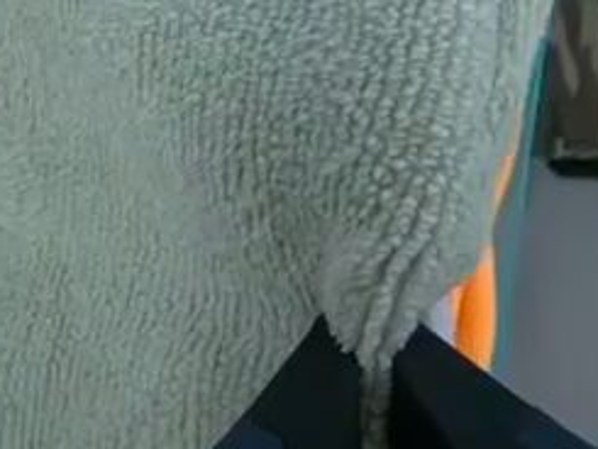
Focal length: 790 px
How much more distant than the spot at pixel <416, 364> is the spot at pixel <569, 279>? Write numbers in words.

one hundred fifteen centimetres

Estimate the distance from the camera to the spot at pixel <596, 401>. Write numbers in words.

one hundred twenty-seven centimetres

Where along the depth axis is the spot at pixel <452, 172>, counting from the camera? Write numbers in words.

ten centimetres

